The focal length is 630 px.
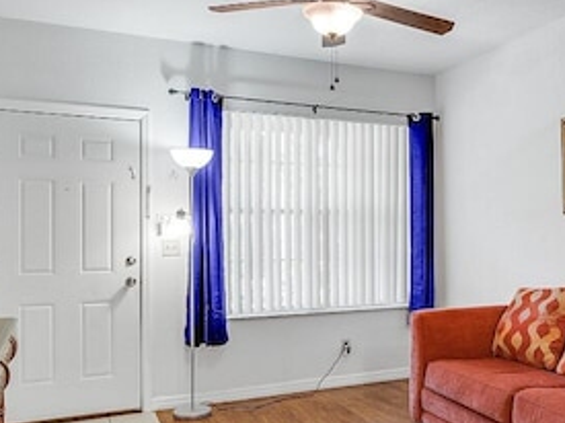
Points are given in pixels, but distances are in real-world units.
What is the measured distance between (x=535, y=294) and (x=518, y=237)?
0.78 meters

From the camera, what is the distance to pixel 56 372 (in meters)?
4.32

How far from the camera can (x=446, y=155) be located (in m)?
5.17

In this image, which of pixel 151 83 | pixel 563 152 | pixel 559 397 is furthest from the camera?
pixel 151 83

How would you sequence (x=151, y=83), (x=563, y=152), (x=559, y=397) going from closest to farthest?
(x=559, y=397), (x=563, y=152), (x=151, y=83)

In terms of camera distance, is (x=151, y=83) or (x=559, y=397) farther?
(x=151, y=83)

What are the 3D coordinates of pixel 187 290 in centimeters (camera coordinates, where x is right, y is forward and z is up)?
(-63, 453, -56)

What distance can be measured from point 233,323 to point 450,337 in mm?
1732

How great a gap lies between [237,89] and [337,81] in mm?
813

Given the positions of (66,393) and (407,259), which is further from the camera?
(407,259)

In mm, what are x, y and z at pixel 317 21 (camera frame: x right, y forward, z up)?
(176, 2859, 852)

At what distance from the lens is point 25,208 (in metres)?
4.32

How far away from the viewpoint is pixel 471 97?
4803 millimetres

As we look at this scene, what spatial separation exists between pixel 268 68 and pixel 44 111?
5.11 ft

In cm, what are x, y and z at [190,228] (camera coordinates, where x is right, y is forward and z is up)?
(-61, 453, -13)

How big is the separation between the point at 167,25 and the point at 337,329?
2546 millimetres

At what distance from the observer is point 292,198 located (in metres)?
4.87

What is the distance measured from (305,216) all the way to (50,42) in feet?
6.80

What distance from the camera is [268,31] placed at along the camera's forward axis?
4311 millimetres

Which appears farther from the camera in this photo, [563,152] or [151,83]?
[151,83]

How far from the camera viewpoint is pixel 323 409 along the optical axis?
14.2 ft

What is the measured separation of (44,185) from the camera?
14.3ft

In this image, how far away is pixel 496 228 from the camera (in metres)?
4.50
